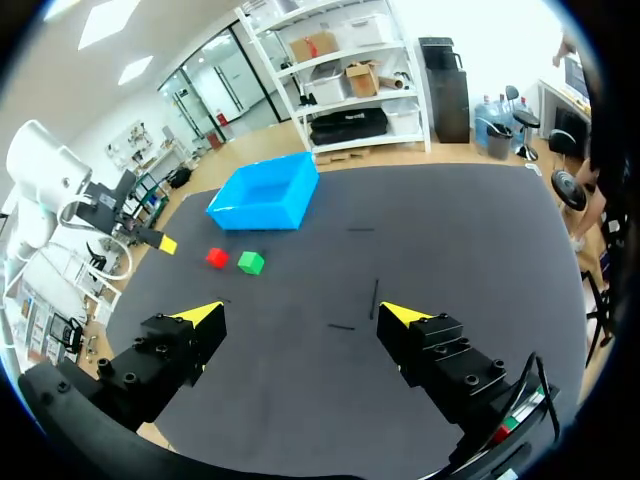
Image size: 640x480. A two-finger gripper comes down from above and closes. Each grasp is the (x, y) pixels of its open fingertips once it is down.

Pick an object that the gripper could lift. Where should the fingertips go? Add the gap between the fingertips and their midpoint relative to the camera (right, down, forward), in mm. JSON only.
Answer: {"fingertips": [[209, 272], [229, 248]], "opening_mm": 69, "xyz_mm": [-190, 58, 422]}

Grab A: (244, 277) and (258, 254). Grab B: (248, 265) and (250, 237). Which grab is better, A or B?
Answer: A

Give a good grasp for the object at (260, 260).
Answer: [[246, 282], [261, 250]]

